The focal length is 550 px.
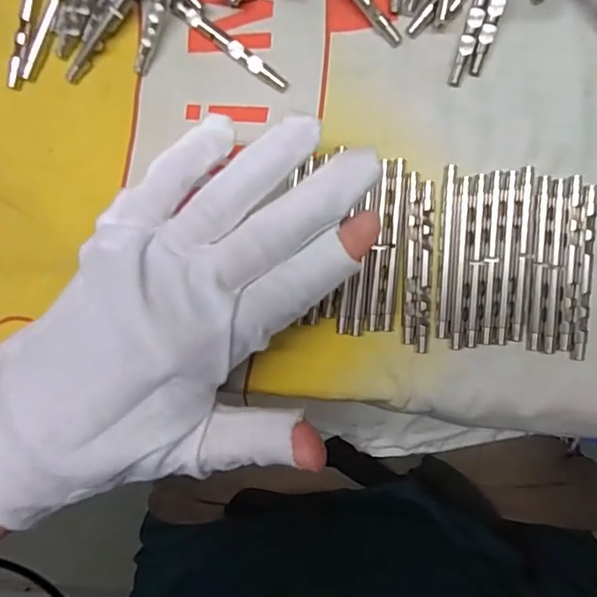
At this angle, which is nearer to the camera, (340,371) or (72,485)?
(72,485)

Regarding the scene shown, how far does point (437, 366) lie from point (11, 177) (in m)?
0.195

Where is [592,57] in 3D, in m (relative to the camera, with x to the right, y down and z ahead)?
(0.112, -0.092, 0.203)

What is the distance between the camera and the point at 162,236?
0.197 m

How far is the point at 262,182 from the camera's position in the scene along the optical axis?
190mm

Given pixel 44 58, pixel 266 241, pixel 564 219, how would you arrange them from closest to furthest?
pixel 266 241 < pixel 564 219 < pixel 44 58

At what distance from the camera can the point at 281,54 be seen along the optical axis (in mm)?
221

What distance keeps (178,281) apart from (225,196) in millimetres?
33

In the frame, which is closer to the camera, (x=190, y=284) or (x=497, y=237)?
(x=190, y=284)

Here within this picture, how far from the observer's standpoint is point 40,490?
7.81 inches

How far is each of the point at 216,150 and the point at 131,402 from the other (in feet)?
0.303

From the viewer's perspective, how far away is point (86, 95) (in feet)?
0.762

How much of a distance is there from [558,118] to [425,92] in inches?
2.06

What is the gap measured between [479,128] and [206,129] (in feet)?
0.347

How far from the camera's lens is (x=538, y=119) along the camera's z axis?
209mm

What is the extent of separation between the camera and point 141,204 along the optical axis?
0.198m

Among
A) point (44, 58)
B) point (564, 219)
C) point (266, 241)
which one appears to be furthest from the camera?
point (44, 58)

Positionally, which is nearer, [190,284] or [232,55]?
[190,284]

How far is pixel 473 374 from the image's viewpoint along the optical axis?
0.223 meters

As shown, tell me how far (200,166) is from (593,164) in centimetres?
15.0

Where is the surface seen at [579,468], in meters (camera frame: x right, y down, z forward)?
(0.214, 0.128, 0.410)

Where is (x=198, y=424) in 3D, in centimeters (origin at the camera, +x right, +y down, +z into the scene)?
(-3.5, 4.4, 19.9)

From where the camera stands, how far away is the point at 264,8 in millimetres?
219
